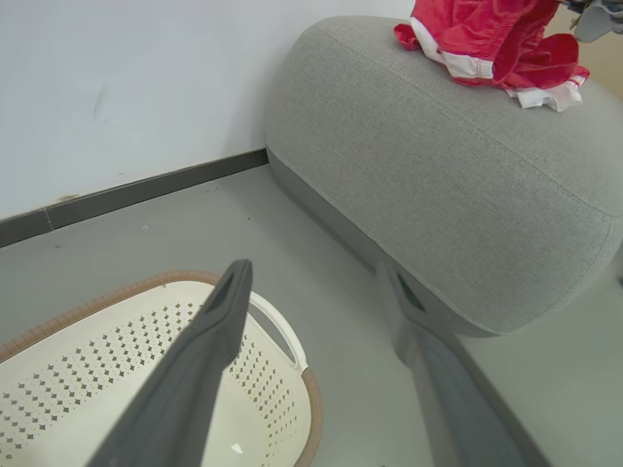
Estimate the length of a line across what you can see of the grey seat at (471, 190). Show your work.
Actual size ≈ 54.0 cm
Edges: (266, 123), (622, 239)
Apparent size = √((622 - 266)² + (239 - 123)²) = 374 px
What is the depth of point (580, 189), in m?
0.346
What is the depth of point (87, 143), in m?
0.433
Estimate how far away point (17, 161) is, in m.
0.384
